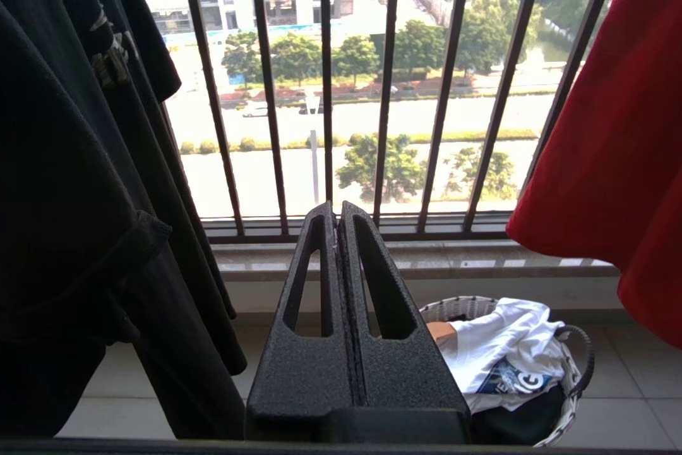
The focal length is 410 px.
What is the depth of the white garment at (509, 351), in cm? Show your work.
Real span ≈ 18.7 cm
Endpoints: (490, 314), (532, 397)
Apparent span = √((532 - 490)² + (397 - 314)²) = 93 px
Distance from the camera = focal length × real span / apparent span = 410 × 18.7 / 93 = 82.4 cm
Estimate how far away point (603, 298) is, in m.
1.250
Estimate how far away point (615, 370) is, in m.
1.215
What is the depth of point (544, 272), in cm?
116.1
